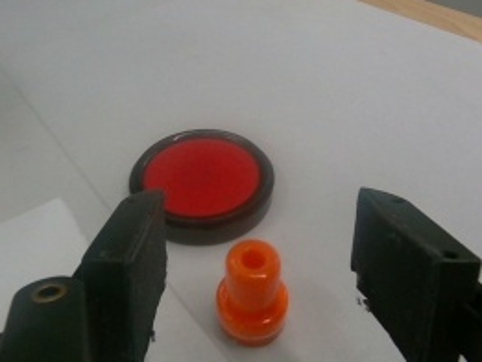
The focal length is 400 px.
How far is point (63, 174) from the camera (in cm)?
21.5
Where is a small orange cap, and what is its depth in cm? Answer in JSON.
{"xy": [250, 290], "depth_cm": 12.8}
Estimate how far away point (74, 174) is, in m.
0.215
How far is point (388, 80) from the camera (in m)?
0.270
